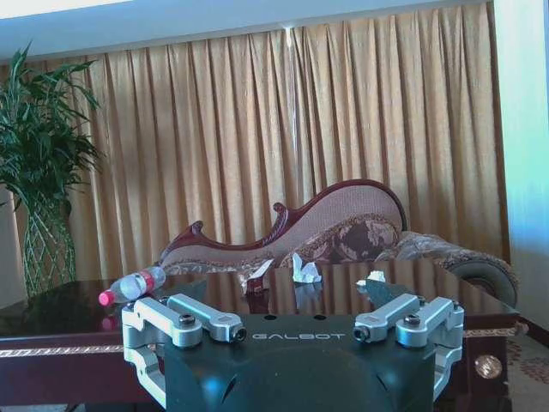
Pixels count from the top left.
Compared with the spot at x=472, y=106, is the bottle at x=131, y=286 farther from the camera?
Options: Yes | No

No

the wads at x=304, y=271 or the spot at x=536, y=142 nearer to camera
Options: the spot at x=536, y=142 | the wads at x=304, y=271

the wads at x=304, y=271

What's the depth to the spot at x=410, y=215?
Options: 13.8 feet | 8.9 feet | 5.7 feet

8.9 feet

